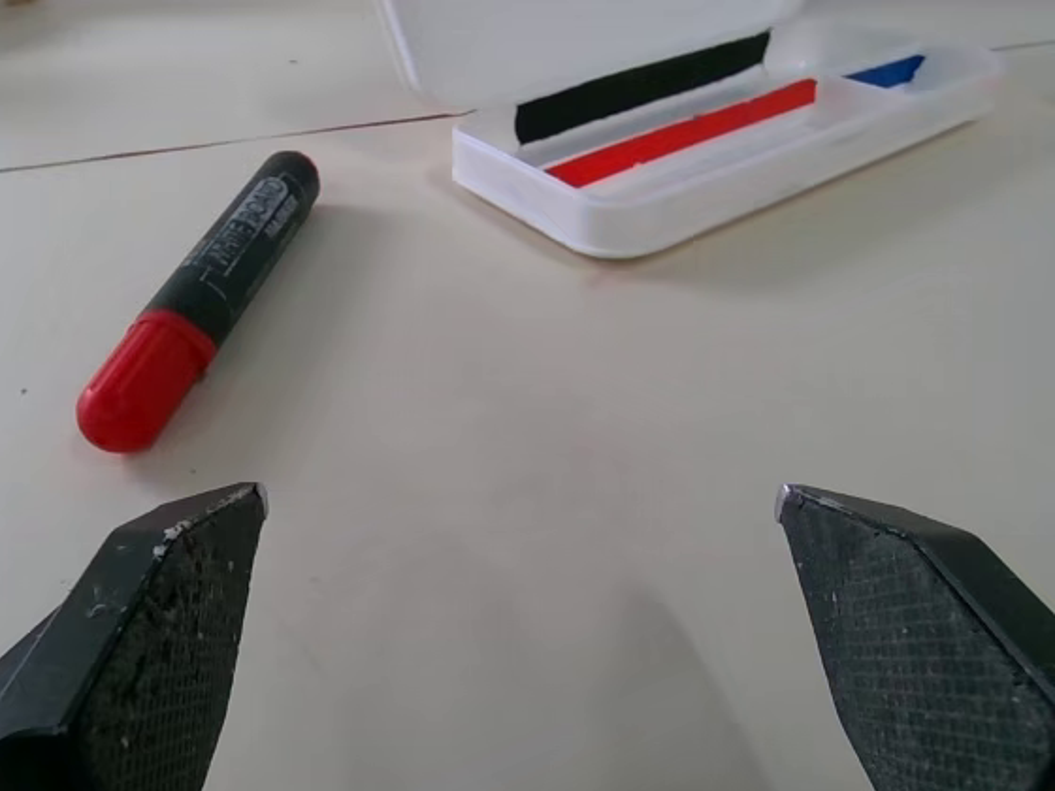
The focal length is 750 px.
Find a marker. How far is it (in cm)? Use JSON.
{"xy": [174, 339], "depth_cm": 17.2}
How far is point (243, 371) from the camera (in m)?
0.18
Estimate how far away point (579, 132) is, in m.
0.26
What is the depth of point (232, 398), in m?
0.17
